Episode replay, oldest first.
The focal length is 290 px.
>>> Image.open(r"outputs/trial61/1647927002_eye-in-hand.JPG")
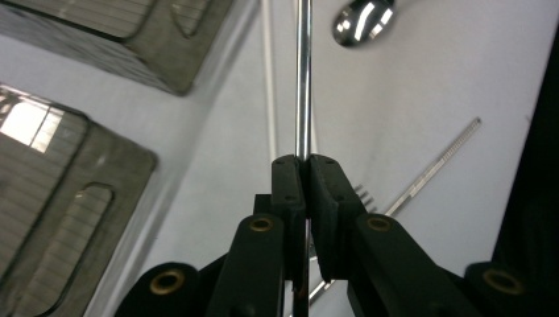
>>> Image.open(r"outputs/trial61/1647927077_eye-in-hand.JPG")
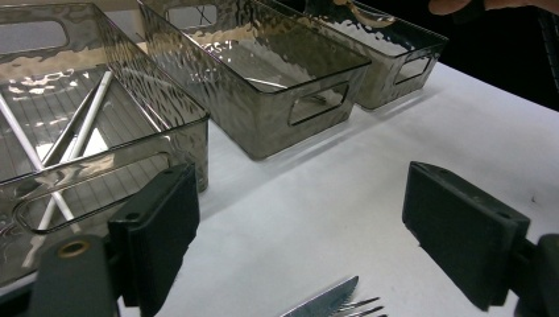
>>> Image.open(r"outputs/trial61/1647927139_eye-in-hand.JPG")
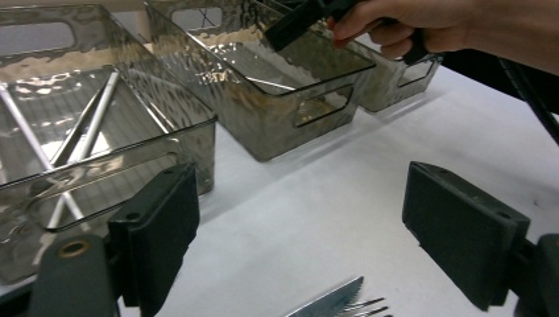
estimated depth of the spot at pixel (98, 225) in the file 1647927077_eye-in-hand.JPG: 7.4 inches.
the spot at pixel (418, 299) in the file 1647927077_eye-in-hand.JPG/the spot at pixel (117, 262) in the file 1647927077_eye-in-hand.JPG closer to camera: The spot at pixel (117, 262) in the file 1647927077_eye-in-hand.JPG.
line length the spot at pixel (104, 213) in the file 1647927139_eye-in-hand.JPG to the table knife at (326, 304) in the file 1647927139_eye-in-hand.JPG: 6.2 inches.
